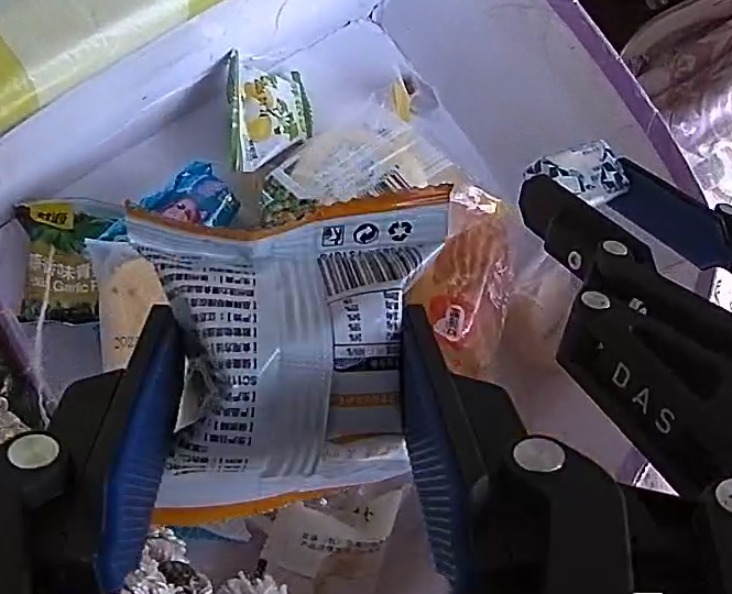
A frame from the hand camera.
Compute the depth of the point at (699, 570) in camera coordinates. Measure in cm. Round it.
It's about 7 cm away.
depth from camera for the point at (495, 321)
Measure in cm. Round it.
That's 34 cm.
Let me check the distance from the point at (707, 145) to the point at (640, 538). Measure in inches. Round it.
roughly 49 in
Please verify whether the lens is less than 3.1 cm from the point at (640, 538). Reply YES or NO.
NO.
